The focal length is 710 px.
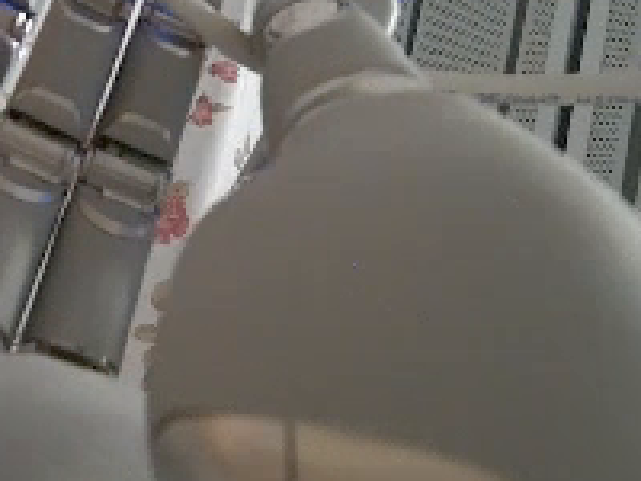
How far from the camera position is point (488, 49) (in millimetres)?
1464

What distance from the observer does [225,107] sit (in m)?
0.613

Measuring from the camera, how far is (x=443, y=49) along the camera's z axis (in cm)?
151.0

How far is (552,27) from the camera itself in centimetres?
141.7

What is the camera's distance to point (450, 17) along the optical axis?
1.516 meters

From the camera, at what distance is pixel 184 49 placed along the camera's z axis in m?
0.124

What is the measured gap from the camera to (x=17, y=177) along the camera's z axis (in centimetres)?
10.1

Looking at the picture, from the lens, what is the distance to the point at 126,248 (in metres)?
0.107

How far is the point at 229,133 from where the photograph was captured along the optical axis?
0.623 metres
